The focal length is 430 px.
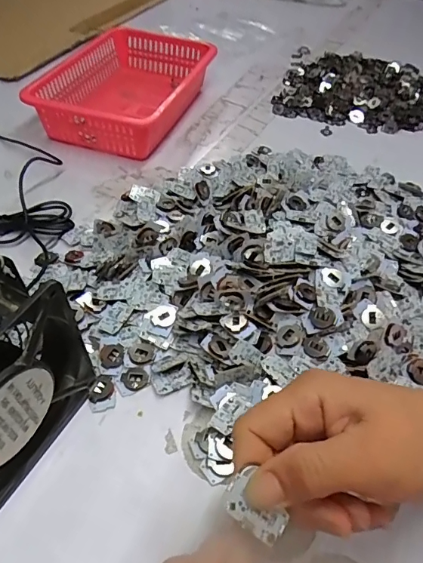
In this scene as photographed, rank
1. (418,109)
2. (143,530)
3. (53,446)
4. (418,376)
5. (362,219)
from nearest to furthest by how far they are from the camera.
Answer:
1. (143,530)
2. (53,446)
3. (418,376)
4. (362,219)
5. (418,109)

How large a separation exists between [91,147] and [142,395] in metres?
0.342

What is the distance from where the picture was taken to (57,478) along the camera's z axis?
0.915 ft

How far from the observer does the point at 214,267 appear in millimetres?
377

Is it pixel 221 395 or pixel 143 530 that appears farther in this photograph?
pixel 221 395

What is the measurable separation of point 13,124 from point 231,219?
346mm

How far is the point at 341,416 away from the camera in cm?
20.4

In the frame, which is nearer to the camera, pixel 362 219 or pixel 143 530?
pixel 143 530

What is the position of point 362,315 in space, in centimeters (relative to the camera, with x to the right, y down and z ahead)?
(12.3, 2.8, 35.2)

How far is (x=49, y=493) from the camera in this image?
273 mm

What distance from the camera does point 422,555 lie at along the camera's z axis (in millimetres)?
258

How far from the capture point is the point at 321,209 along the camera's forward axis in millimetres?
420

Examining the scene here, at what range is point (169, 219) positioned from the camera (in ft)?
1.417

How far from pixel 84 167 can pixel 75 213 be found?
0.092m

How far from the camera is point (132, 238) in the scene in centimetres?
38.9

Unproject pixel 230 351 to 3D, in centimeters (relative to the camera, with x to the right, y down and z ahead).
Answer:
(1.4, 5.2, 32.2)

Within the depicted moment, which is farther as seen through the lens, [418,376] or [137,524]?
[418,376]

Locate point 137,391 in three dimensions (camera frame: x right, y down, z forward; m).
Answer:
(-0.055, 0.081, 0.319)

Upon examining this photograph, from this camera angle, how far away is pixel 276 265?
0.378 meters

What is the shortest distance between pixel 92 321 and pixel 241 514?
0.207 meters

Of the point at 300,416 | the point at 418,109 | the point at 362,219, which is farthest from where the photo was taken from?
the point at 418,109

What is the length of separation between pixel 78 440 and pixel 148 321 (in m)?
0.102

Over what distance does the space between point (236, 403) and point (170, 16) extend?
835 millimetres
